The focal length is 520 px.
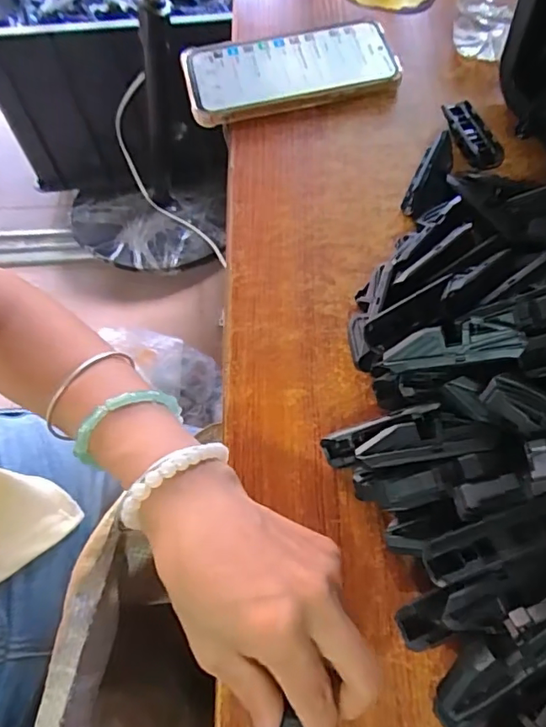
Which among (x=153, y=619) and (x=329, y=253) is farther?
(x=153, y=619)

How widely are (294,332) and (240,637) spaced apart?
0.181 meters

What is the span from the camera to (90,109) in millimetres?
993

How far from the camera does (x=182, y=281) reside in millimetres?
1030

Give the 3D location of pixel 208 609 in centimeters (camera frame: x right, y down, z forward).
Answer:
(-2.5, 10.0, 21.5)

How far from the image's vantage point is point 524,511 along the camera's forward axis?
0.233 m

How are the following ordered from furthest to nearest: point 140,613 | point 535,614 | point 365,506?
point 140,613 → point 365,506 → point 535,614

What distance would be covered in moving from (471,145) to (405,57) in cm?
12.7

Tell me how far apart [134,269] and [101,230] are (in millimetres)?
124

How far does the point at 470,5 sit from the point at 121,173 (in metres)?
0.806

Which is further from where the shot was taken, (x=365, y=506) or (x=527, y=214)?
(x=527, y=214)

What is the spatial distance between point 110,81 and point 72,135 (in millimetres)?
149

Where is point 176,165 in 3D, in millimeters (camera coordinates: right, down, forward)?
(-179, -383, 1047)

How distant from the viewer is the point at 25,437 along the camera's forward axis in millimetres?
448

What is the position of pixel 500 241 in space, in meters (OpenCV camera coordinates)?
(0.148, -0.079, 0.326)

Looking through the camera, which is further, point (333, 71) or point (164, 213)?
point (164, 213)

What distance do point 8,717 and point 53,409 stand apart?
0.211m

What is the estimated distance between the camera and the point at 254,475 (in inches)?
11.90

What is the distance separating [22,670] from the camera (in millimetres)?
363

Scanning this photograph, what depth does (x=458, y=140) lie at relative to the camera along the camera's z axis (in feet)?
1.254

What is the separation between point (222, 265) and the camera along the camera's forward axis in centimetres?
102.7

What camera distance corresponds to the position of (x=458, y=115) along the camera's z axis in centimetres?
38.8

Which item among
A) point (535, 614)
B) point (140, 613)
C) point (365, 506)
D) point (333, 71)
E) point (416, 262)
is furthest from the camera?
point (140, 613)
